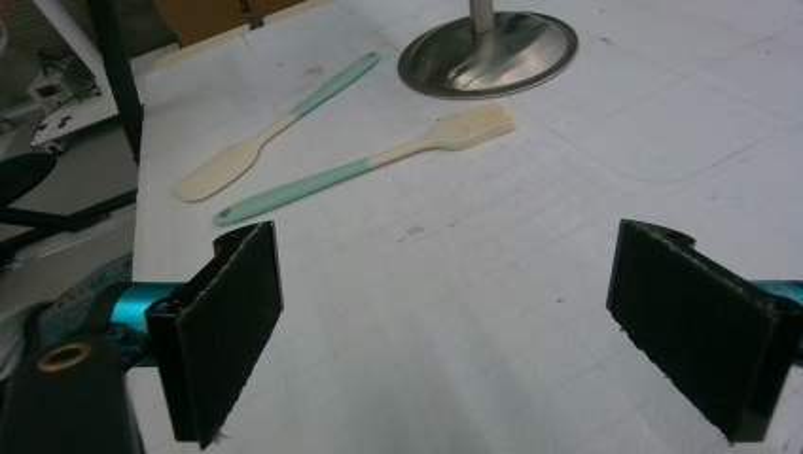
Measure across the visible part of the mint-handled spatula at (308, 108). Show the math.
Physical size ~ 20.6 cm
Edges: (181, 198), (378, 60)
Size in the image = sqrt((378 - 181)**2 + (198 - 60)**2) = 241 px
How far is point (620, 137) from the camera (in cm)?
24.4
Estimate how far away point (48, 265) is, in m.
1.283
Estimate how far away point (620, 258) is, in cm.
9.6
